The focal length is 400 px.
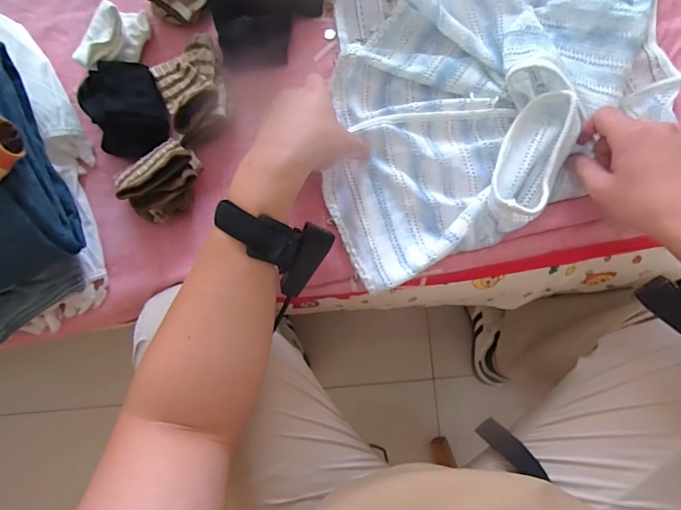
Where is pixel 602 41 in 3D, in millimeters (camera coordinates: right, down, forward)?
(287, -234, 433)

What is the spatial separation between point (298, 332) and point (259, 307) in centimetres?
55.9

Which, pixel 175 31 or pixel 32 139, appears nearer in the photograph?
pixel 32 139

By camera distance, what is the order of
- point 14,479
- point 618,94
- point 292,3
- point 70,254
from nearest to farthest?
1. point 70,254
2. point 618,94
3. point 292,3
4. point 14,479

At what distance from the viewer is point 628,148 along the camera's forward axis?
1.178ft

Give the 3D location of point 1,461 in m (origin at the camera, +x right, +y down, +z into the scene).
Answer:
(-0.971, 0.591, 1.132)

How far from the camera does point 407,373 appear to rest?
928 mm

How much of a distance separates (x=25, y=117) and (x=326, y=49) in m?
0.333

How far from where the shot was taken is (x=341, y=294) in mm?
472

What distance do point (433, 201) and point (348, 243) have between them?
0.105 metres

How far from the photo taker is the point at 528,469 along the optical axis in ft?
1.509

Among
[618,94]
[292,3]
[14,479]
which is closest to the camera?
[618,94]

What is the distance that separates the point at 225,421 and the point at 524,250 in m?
0.363

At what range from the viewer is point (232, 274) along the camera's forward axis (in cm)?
31.8

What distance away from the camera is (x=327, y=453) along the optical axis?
0.465m

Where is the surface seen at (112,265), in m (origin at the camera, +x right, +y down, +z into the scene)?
(-0.264, 0.012, 0.457)

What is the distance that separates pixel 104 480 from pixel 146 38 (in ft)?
1.566

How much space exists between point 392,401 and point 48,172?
0.794 m

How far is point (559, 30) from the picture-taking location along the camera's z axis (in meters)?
0.455

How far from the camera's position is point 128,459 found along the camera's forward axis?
0.274 m

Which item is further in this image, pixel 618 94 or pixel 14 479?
pixel 14 479

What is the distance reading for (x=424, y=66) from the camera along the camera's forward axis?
452 mm
